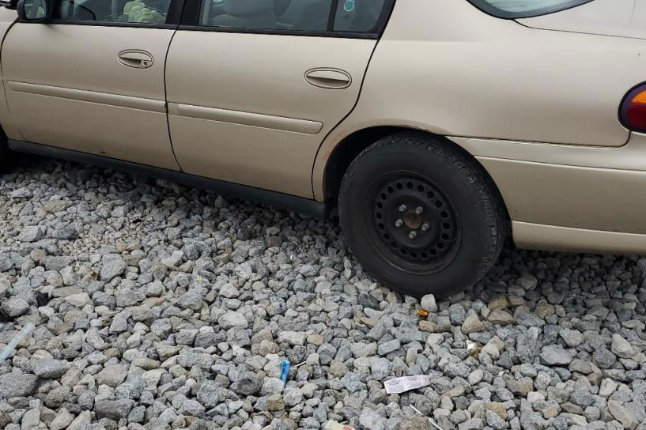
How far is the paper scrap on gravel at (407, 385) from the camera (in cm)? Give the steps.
Edge pixels: (384, 387), (430, 380)
Actual size ≈ 17.1 cm
Size in the image = √((430 − 384)² + (387 − 380)²) = 47 px
Focal length ≈ 780 px
Depth = focal length × actual size ÷ size in the image = 780 × 17.1 ÷ 47 = 283.8 cm
